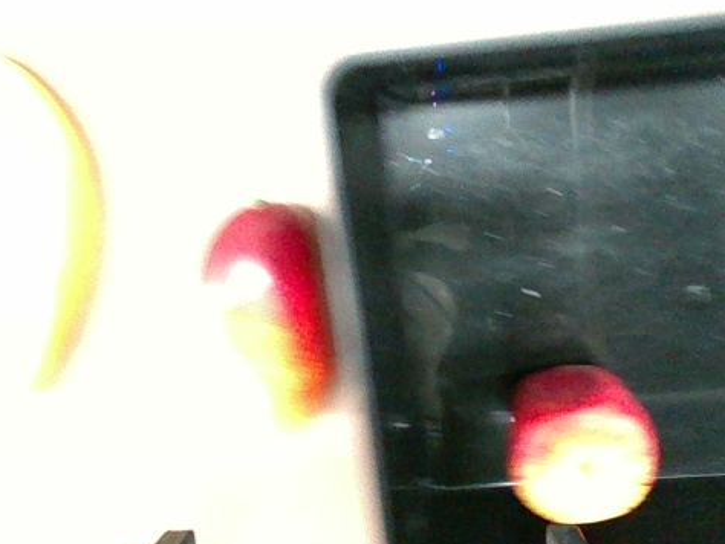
Reading the image line by line, starting at the top like a page of text, which of the elongated red-and-yellow fruit at (274,326) or the apple comes later?
A. the elongated red-and-yellow fruit
B. the apple
B.
If the arm on the image's left takes whichever of the two is further left, which does it take, the apple or the elongated red-and-yellow fruit at (274,326)?
A. the apple
B. the elongated red-and-yellow fruit
B.
Would nudging the apple a little to the right in the camera's view make the gap between the apple and the gripper larger or smaller?
A. larger
B. smaller
A.
If a scanner read this picture from top to bottom, which of the apple or the elongated red-and-yellow fruit at (274,326) would get scanned first?
A. the elongated red-and-yellow fruit
B. the apple
A.
